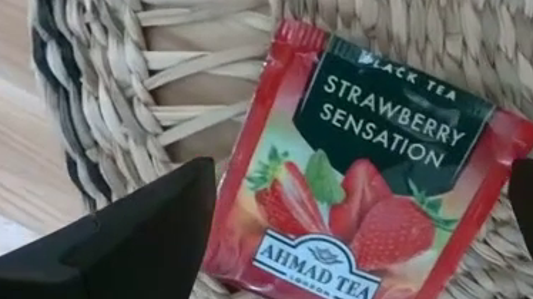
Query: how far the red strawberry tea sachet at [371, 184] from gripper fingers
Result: 0.3 cm
